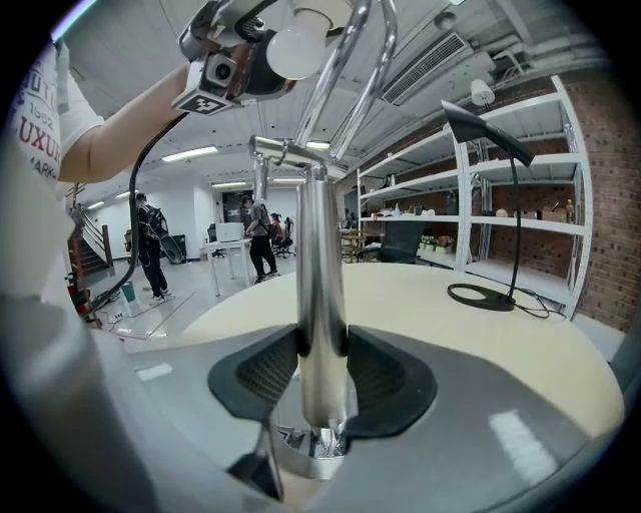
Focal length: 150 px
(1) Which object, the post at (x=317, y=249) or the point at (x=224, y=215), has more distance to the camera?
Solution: the point at (x=224, y=215)
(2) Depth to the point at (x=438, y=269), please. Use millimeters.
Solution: about 596 millimeters
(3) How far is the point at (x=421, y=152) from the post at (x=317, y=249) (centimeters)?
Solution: about 215.2 centimeters
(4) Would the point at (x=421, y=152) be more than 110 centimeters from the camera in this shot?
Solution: yes
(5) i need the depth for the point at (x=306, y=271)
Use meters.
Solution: about 0.086 meters
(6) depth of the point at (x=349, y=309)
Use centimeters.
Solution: about 36.1 centimeters
